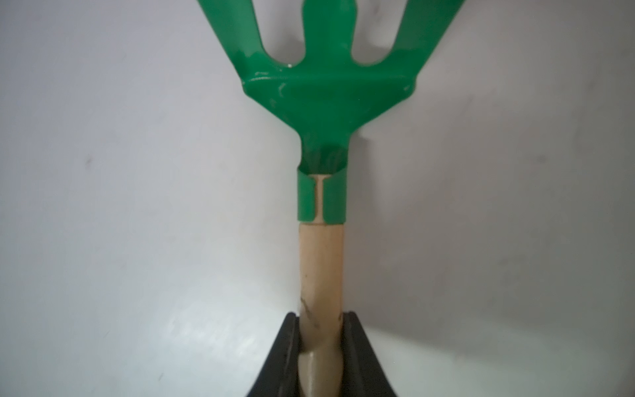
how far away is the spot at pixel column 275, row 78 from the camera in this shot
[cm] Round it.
8 cm

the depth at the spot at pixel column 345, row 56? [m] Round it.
0.08 m

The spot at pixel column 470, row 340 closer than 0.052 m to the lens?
no

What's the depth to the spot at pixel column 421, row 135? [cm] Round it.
9 cm

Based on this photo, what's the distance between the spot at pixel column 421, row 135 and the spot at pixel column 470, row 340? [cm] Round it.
9 cm

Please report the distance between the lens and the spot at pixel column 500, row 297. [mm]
94 mm

